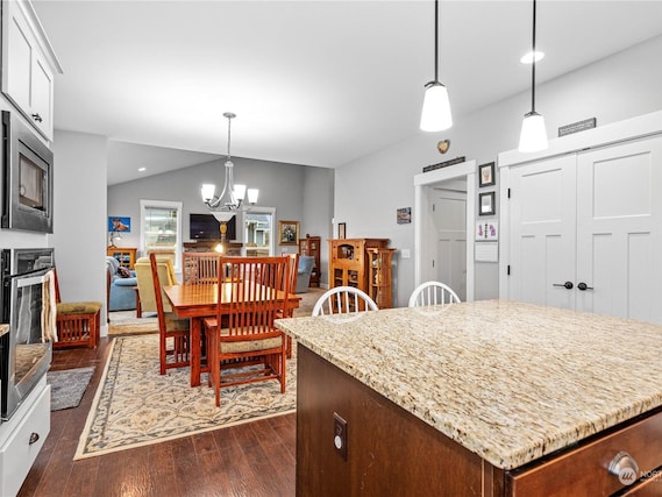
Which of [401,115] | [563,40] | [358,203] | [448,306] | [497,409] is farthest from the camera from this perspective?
[358,203]

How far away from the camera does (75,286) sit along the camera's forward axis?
14.7ft

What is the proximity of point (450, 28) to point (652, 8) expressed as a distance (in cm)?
111

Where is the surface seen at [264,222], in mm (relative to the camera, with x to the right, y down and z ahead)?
(-1887, -726, 10415)

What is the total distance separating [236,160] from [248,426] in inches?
341

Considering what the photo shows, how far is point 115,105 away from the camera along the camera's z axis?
142 inches

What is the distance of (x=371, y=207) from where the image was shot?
5.45 m

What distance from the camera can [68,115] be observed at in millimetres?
3911

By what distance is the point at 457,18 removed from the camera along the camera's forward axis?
2.22 meters

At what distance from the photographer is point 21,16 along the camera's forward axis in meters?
1.61

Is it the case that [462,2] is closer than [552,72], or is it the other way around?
[462,2]

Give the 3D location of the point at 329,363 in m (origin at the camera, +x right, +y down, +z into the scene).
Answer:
(0.00, 0.36, 1.15)

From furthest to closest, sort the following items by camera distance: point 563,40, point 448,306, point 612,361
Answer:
point 563,40, point 448,306, point 612,361

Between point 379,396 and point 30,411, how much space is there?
71.4 inches

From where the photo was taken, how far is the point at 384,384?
835 mm

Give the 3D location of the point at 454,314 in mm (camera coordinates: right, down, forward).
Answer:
(580, 312, 1721)

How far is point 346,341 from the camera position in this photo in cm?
120

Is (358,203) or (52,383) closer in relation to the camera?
(52,383)

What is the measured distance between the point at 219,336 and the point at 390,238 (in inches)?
118

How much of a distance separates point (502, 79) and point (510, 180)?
2.81 feet

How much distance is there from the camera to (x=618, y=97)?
256cm

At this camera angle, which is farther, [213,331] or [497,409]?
[213,331]

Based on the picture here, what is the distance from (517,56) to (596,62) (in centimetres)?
60
